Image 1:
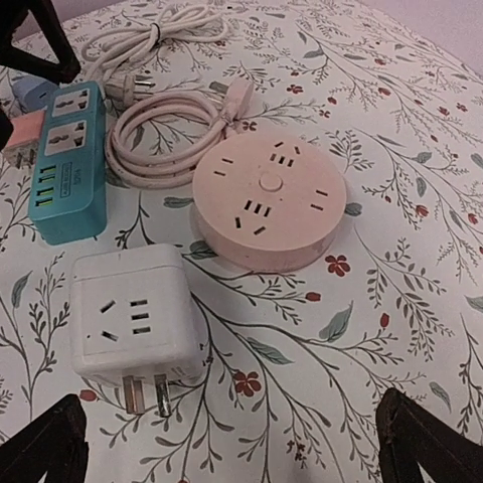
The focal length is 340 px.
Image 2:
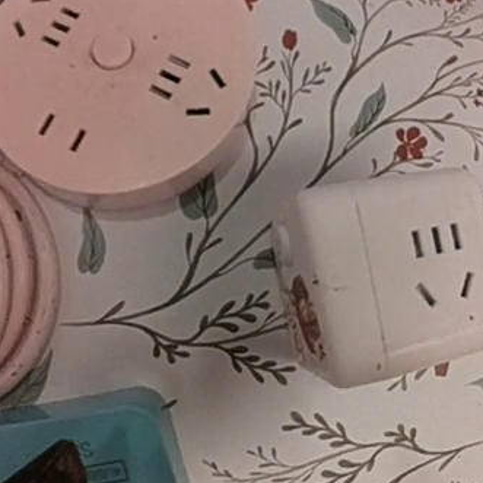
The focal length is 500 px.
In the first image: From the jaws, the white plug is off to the left as seen in the photo.
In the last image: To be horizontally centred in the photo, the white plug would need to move left.
